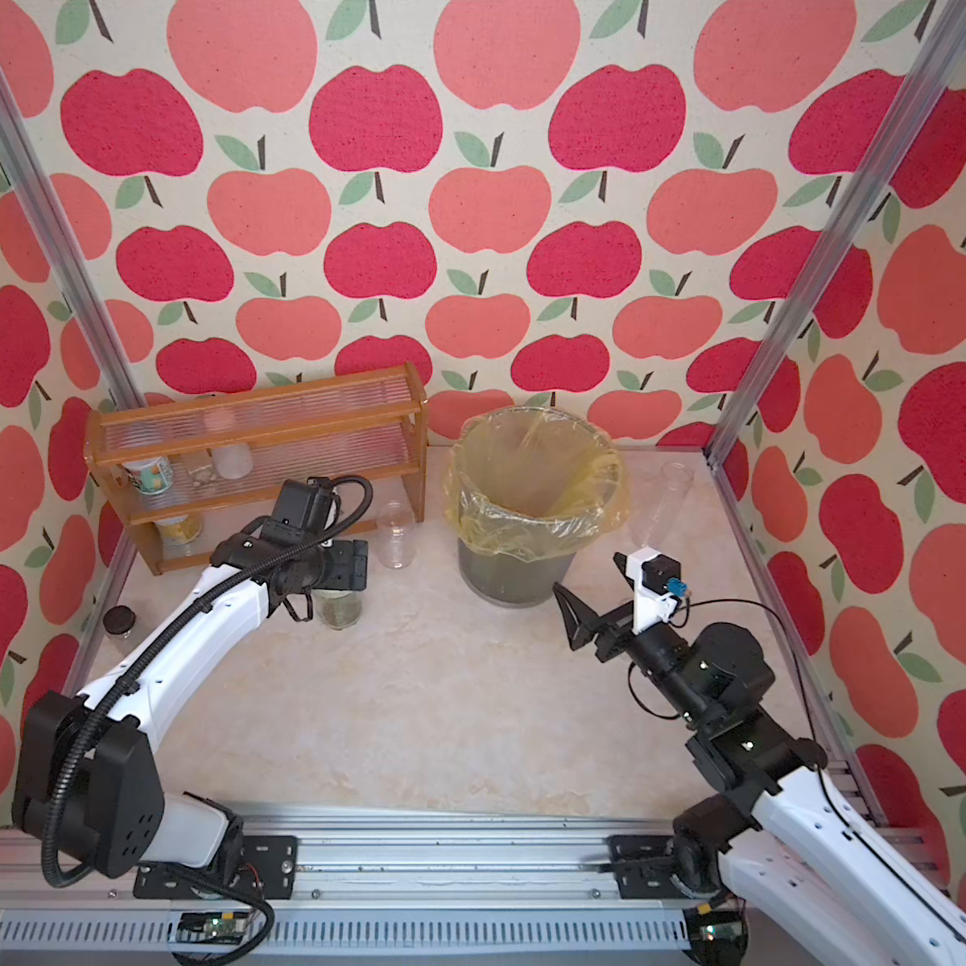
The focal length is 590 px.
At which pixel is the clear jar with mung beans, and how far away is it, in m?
(395, 519), 0.993 m
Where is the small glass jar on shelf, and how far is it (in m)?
(205, 480), 0.964 m
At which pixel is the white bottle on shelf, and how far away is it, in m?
(233, 460), 0.971 m
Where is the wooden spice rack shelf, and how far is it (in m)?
(159, 468), 0.930 m
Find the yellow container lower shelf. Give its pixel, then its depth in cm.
(183, 528), 103.4 cm
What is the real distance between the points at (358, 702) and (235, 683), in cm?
19.5
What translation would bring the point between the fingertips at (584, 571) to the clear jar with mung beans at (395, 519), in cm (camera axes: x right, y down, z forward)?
-23.9, -5.8, 25.8
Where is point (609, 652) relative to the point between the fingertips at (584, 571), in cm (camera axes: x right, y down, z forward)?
0.8, 8.5, -6.5
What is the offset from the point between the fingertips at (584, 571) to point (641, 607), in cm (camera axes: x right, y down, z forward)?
2.9, 2.7, -10.3
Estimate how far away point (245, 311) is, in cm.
103.3
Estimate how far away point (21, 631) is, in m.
0.84
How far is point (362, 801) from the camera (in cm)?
80.8
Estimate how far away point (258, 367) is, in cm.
112.9
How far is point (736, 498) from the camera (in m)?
1.21
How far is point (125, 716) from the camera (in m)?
0.44
